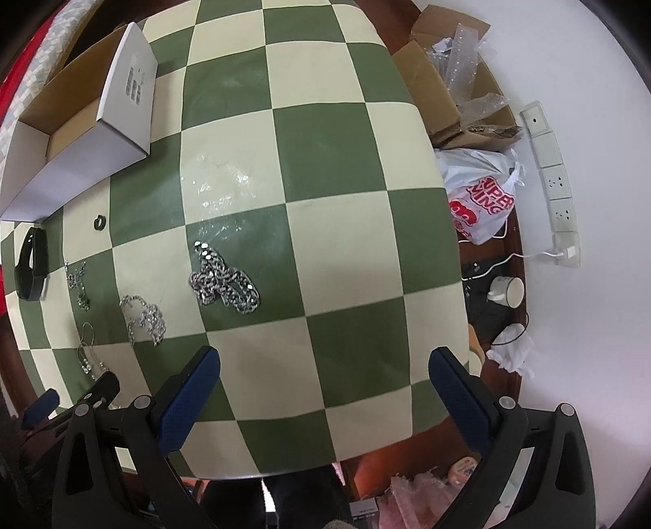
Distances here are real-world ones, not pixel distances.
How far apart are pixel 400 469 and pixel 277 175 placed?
104.1 cm

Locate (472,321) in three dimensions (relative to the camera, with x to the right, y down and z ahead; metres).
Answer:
(0.457, 0.138, 0.669)

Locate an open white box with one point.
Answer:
(77,122)

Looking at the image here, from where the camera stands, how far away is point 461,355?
0.197 m

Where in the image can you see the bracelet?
[145, 320]

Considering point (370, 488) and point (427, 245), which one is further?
point (370, 488)

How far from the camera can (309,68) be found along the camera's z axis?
0.158 m

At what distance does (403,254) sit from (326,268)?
5.9 centimetres

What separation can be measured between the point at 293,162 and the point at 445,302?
16.1 centimetres

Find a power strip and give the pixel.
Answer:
(553, 179)

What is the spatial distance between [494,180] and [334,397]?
0.544m

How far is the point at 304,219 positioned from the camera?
0.558 feet

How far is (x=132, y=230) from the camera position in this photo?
153 millimetres

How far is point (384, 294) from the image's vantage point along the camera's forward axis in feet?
0.596

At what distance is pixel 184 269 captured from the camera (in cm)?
16.2

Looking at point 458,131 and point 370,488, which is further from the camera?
point 370,488

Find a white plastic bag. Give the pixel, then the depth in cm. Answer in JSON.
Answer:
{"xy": [480, 195], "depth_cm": 46.2}

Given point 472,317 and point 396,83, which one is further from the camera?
point 472,317

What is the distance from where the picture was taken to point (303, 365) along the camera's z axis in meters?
0.178

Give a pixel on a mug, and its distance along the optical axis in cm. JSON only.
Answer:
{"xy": [509, 291], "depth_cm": 57.9}

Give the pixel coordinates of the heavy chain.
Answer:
(224, 283)

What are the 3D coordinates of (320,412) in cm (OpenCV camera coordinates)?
(-0.2, 11.0, 18.3)

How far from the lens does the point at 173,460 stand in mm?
171
